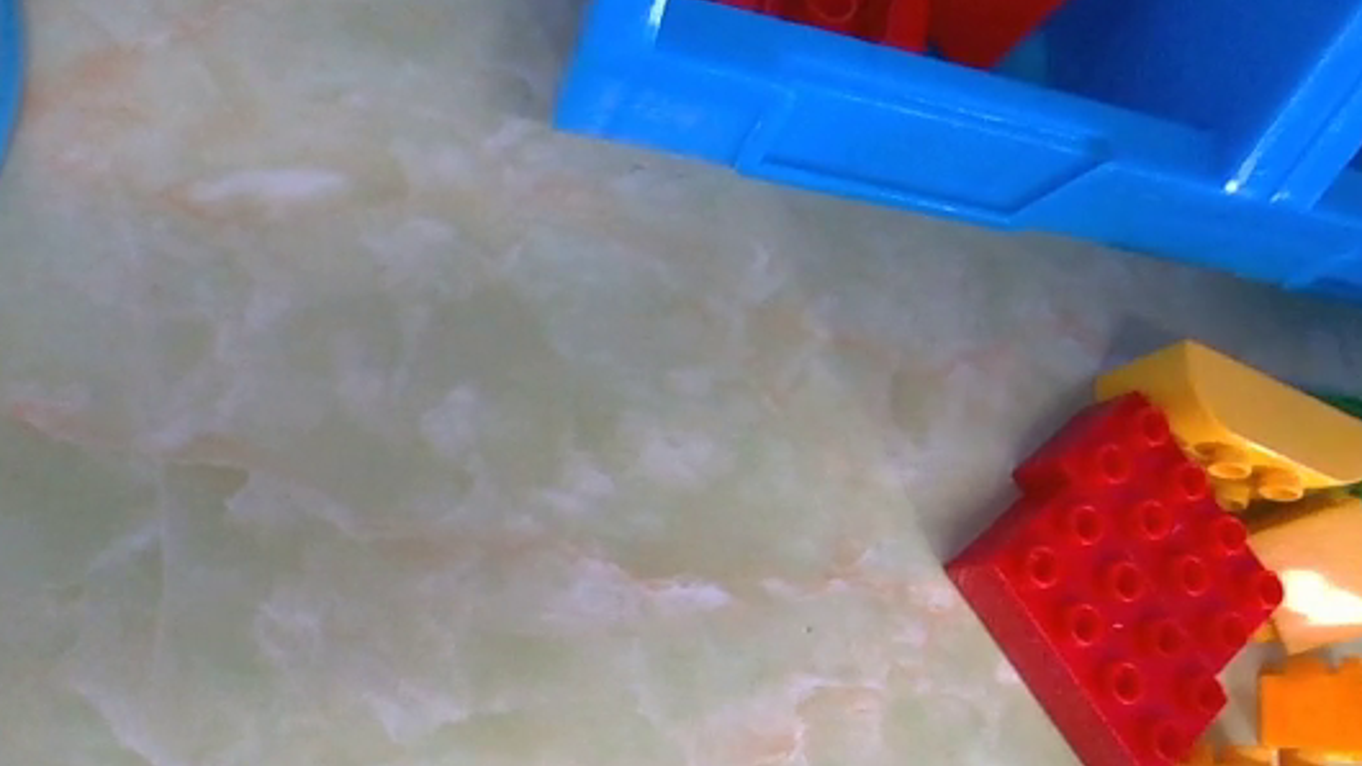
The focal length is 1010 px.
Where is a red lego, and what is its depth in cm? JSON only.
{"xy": [1119, 587], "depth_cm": 22.9}
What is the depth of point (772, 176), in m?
0.22
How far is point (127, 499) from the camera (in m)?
0.19
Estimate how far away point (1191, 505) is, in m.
0.24
